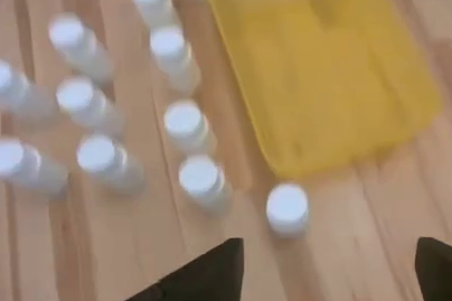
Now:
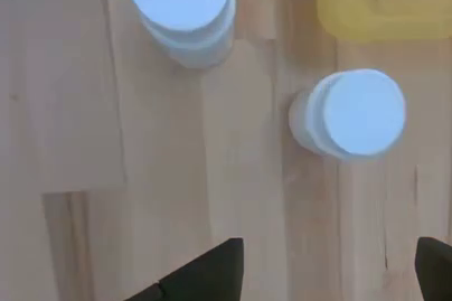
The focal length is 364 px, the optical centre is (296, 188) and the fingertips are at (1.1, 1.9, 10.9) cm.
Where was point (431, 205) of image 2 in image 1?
[372, 254]
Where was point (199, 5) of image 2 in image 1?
[208, 178]
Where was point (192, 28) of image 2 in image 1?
[207, 189]
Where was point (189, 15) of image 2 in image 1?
[204, 184]
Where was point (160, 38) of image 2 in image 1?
[196, 201]
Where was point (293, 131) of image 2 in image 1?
[272, 229]
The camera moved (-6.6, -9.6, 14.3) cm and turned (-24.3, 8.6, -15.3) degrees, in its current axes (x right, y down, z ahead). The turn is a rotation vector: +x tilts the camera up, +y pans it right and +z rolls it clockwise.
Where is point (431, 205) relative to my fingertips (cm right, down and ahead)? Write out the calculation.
In image 1: (372, 254)
Lens distortion: small
With the camera's turn undone = (372, 254) rotated by (24.3, -8.6, 15.3) degrees = (317, 109)
Disparity in x = 317 - 431 = -114 px
Pixels from centre = 317 - 296 = 21 px
Depth = (focal length * move right - pixels from centre * move ahead) / disparity = (364 * (-6.6) - 21 * 14.3) / (-114) = (-2402.4 - 300.3) / (-114) = -2702.7 / (-114) = 23.7 cm
Right of the camera = (x - centre x) * depth / focal length = (431 - 296) * 23.7 / 364 = 8.8 cm
Down from the camera = (y - centre y) * depth / focal length = (205 - 188) * 23.7 / 364 = 1.1 cm
From the fingertips = (right, down, depth) - fingertips = (8.8, 1.1, 23.7) - (1.1, 1.9, 10.9) = (7.7, -0.8, 12.8) cm
Between the fingers? no
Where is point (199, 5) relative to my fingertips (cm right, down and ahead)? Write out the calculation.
In image 1: (208, 178)
Lens distortion: small
With the camera's turn undone = (208, 178) rotated by (24.3, -8.6, 15.3) degrees = (162, -29)
Disparity in x = 162 - 199 = -37 px
Pixels from centre = 162 - 296 = -134 px
Depth = (focal length * move right - pixels from centre * move ahead) / disparity = (364 * (-6.6) - (-134) * 14.3) / (-37) = (-2402.4 - (-1916.2)) / (-37) = -486.2 / (-37) = 13.1 cm
Right of the camera = (x - centre x) * depth / focal length = (199 - 296) * 13.1 / 364 = -3.5 cm
Down from the camera = (y - centre y) * depth / focal length = (5 - 188) * 13.1 / 364 = -6.6 cm
From the fingertips = (right, down, depth) - fingertips = (-3.5, -6.6, 13.1) - (1.1, 1.9, 10.9) = (-4.6, -8.5, 2.2) cm
Between the fingers? no
